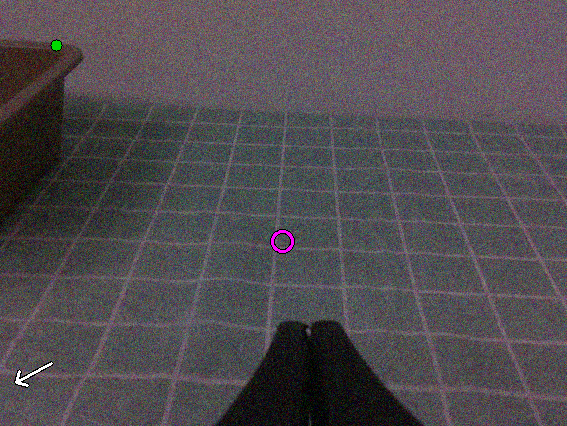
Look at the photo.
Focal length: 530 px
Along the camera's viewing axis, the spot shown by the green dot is 46 cm out.
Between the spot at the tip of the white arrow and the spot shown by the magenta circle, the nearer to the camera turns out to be the spot at the tip of the white arrow.
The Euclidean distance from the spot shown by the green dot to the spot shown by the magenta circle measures 25 cm.
